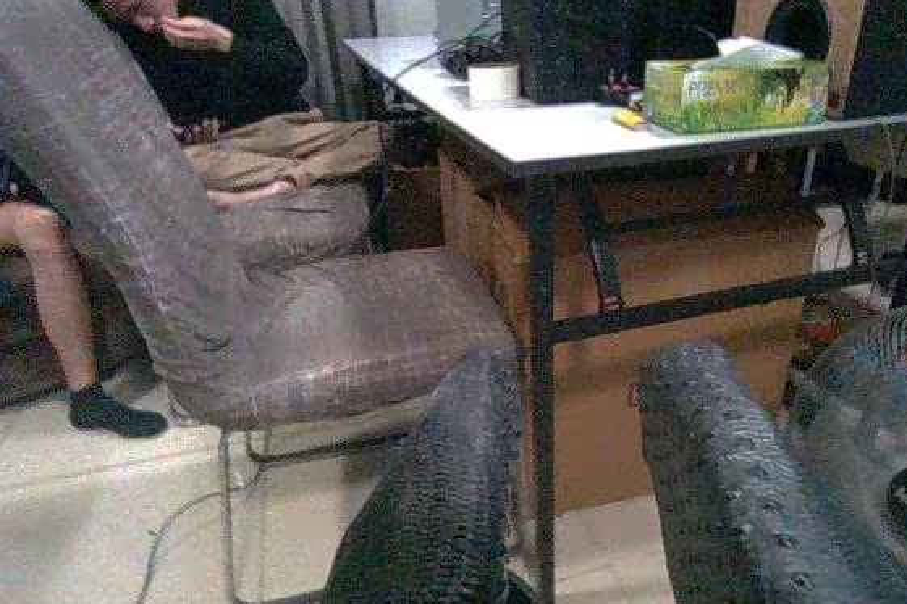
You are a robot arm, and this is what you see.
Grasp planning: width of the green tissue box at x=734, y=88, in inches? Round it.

3

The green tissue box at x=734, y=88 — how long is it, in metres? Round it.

0.21

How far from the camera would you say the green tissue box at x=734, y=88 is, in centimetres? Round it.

72

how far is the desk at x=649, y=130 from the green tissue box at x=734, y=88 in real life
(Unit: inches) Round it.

4

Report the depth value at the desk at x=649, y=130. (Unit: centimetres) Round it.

76

